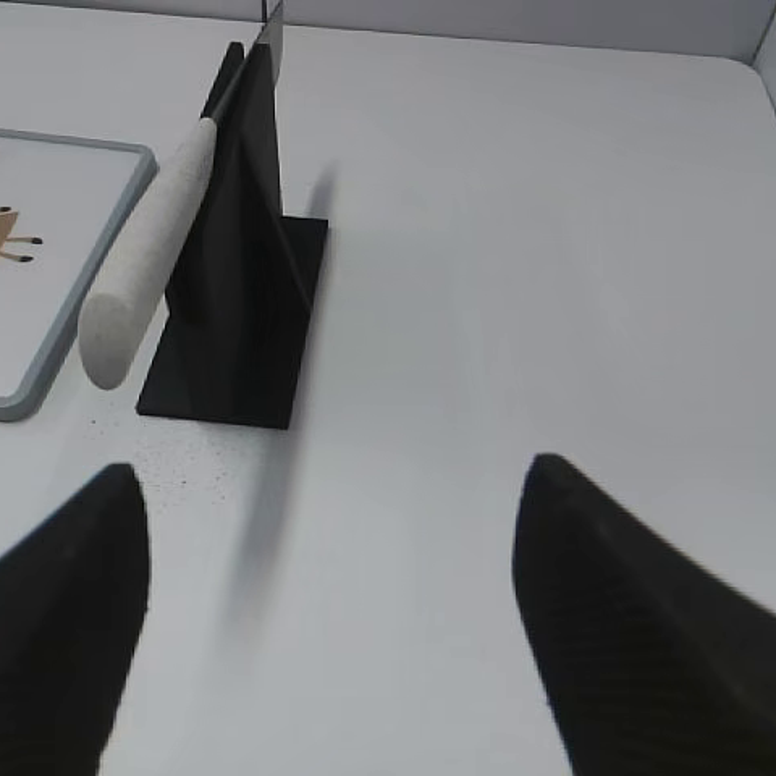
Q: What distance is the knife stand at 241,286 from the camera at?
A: 39.7 cm
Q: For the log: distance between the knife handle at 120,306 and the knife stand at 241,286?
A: 14.5 cm
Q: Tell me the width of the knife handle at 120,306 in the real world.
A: 2.1 cm
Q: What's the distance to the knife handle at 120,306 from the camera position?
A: 25.5 cm
